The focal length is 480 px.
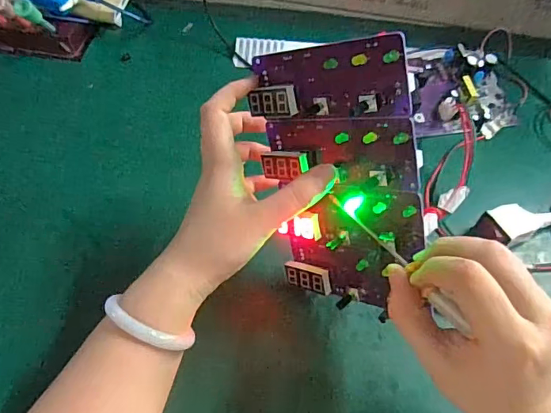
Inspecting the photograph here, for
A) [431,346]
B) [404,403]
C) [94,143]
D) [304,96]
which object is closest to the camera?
[431,346]

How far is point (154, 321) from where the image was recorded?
0.966ft

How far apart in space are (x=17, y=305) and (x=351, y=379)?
0.888ft

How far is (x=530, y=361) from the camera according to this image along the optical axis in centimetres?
25.6

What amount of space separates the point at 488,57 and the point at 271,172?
314 mm

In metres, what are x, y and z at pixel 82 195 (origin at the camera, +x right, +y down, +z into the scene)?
(-0.181, -0.011, 0.438)

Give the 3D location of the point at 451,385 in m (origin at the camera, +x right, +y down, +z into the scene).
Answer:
(0.100, 0.103, 0.292)

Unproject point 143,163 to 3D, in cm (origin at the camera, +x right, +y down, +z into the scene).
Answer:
(-13.5, -4.4, 48.4)

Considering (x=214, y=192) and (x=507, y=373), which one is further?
(x=214, y=192)

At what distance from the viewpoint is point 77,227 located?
1.357ft

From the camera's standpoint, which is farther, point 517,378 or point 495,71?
point 495,71

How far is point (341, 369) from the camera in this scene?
1.245ft

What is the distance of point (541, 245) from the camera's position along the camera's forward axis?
453mm

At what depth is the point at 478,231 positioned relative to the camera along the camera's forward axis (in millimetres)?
446

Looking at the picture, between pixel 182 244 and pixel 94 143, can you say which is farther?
pixel 94 143

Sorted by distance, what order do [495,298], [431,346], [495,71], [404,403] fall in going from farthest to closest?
1. [495,71]
2. [404,403]
3. [431,346]
4. [495,298]

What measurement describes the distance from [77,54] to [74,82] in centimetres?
4.5

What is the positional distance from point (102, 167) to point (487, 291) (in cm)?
35.7

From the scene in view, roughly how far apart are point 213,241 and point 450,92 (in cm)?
34.4

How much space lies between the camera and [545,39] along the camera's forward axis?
0.580 metres

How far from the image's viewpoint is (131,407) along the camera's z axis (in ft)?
0.946

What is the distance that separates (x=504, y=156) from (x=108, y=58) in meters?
0.443

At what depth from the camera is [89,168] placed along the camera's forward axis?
46.1 centimetres
